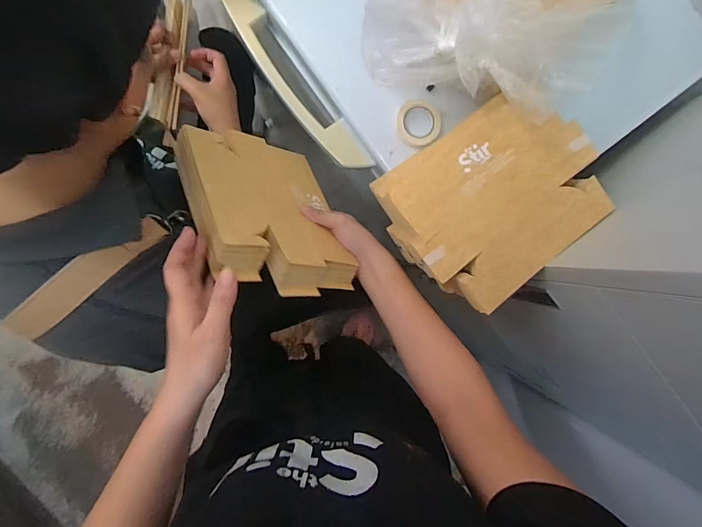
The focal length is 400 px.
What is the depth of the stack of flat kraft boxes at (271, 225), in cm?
48.2
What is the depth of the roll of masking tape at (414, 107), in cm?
54.2
